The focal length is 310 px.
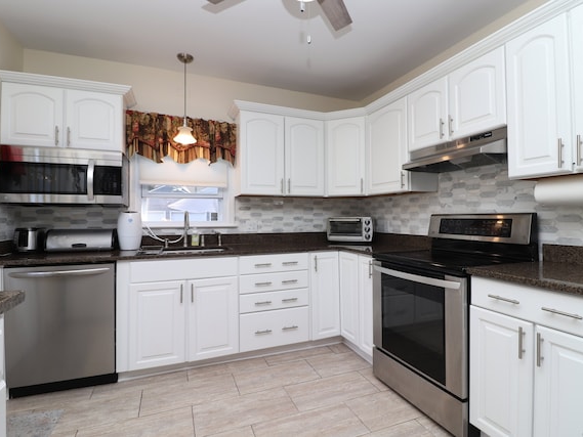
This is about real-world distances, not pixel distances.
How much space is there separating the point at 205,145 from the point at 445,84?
6.85 feet

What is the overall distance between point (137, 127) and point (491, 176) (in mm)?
2866

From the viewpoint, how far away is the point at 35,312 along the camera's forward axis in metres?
2.01

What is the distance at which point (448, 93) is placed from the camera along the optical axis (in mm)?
2101

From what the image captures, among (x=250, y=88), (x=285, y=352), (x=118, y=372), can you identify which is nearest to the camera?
(x=118, y=372)

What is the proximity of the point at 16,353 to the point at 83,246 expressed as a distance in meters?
0.79

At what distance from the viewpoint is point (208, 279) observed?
95.7 inches

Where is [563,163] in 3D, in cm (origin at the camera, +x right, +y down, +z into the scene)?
(132, -27, 150)

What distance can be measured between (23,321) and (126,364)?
71cm

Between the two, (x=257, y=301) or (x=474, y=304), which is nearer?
(x=474, y=304)

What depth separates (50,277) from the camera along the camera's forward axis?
2.03m

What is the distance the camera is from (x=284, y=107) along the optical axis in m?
2.94

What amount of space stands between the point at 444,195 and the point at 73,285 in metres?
2.86

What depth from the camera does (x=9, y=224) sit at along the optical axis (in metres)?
2.32

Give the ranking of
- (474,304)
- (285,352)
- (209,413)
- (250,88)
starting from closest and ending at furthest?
1. (474,304)
2. (209,413)
3. (285,352)
4. (250,88)

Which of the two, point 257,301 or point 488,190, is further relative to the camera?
point 257,301

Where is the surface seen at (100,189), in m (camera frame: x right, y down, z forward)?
(-1.49, -0.22, 2.38)

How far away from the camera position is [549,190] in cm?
166

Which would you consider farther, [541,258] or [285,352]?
[285,352]

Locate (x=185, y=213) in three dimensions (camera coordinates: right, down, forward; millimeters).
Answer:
(-997, -48, 2884)

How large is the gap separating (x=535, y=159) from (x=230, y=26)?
2.16m

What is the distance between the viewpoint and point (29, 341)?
2007mm

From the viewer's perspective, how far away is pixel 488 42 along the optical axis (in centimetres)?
182
